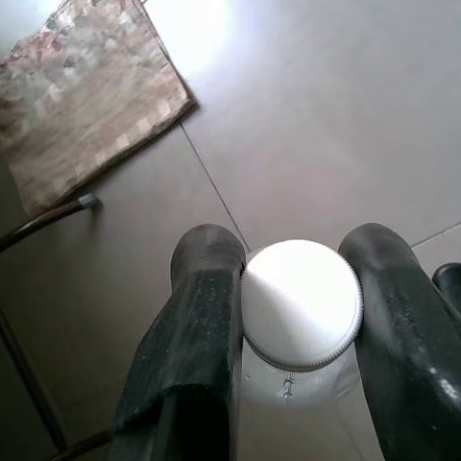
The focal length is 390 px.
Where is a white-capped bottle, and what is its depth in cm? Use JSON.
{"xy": [302, 303], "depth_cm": 8.2}
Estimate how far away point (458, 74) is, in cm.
57.5
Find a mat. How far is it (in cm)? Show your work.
Pixel: (76, 91)
Edges: (33, 34), (119, 159)
Size in pixels = √((119 − 33)² + (159 − 34)²) = 152 px
Actual size ≈ 30.0 cm
Distance from the camera = focal length × actual size / size in pixels = 390 × 30.0 / 152 = 77.0 cm
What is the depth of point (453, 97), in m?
0.581
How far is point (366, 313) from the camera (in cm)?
7.9
